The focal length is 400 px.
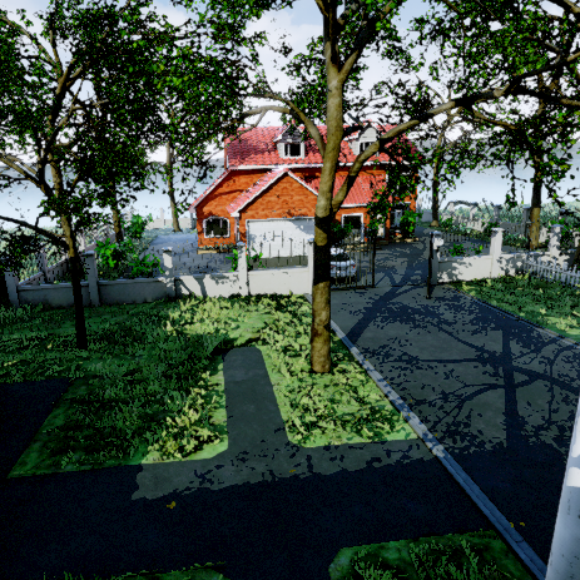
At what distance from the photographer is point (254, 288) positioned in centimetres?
1877

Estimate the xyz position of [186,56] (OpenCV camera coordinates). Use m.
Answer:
(-2.49, -5.54, 9.28)

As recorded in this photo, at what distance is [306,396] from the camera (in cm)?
1013

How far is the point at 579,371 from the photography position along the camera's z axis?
37.6ft

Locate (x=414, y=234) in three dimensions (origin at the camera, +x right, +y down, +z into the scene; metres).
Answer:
(10.36, -4.68, 34.32)

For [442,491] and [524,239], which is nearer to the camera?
[442,491]

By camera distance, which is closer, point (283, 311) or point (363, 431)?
point (363, 431)

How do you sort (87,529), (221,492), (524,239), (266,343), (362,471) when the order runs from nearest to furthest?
(87,529), (221,492), (362,471), (266,343), (524,239)

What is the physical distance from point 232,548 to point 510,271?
66.0ft

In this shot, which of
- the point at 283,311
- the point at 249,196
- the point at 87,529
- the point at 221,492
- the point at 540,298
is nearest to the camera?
the point at 87,529

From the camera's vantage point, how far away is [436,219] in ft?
136

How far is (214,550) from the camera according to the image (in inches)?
234

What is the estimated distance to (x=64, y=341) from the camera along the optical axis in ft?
43.5

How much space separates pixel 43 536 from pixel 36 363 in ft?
23.3

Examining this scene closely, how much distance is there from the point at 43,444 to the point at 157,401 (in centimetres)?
250

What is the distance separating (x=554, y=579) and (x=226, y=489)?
16.4 ft

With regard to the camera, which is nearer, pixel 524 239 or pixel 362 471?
pixel 362 471

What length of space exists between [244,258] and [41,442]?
11.4 meters

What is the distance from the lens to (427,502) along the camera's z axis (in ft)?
22.8

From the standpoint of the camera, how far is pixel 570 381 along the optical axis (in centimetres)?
1092

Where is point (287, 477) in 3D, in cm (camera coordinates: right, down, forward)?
(-7, 341, 738)

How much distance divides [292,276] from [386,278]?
5.70 m

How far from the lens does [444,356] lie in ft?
40.9
